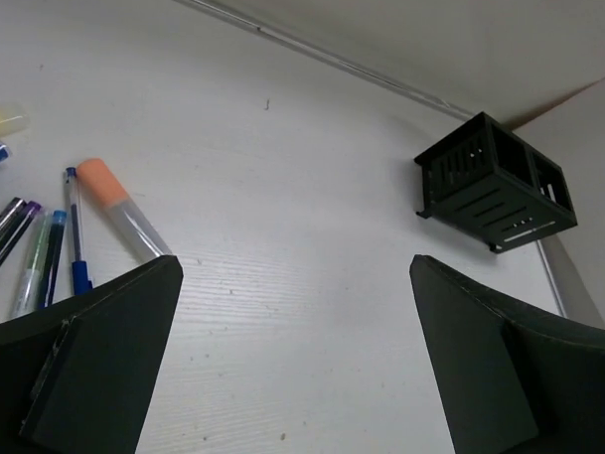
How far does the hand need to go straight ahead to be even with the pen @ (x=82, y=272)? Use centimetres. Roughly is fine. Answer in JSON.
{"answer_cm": 8}
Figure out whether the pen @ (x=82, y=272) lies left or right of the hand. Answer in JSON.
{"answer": "left"}
